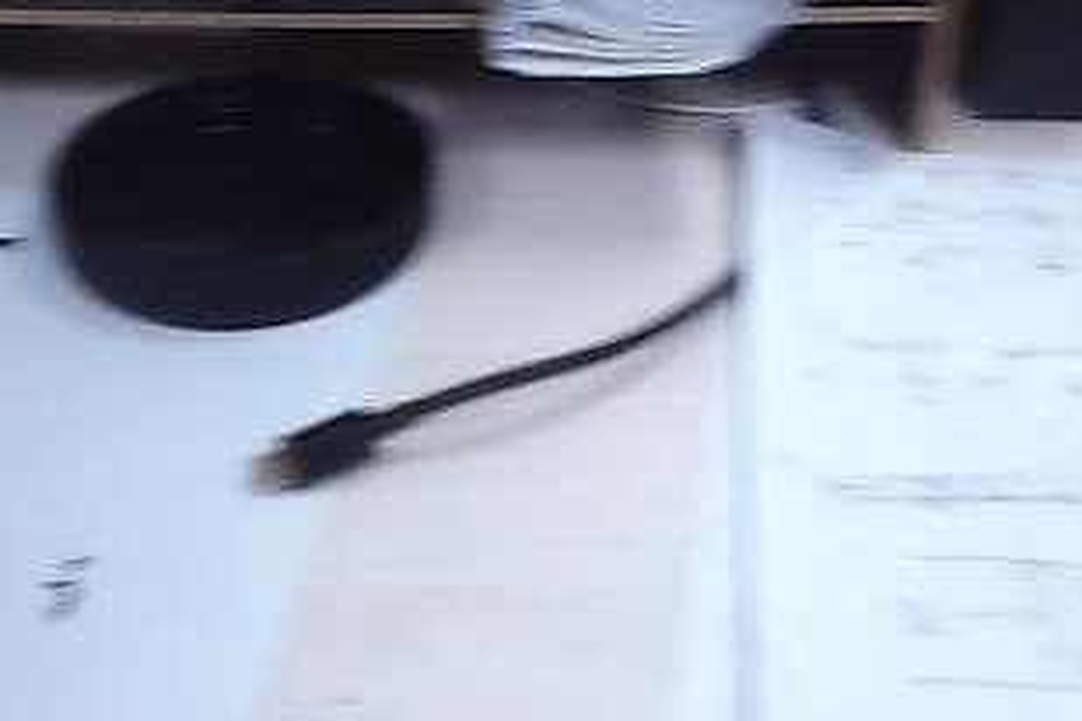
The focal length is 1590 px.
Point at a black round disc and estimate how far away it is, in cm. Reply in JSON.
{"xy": [222, 204], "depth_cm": 40.3}
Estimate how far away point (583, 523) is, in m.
0.325
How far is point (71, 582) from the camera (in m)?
0.310
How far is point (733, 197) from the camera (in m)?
0.431
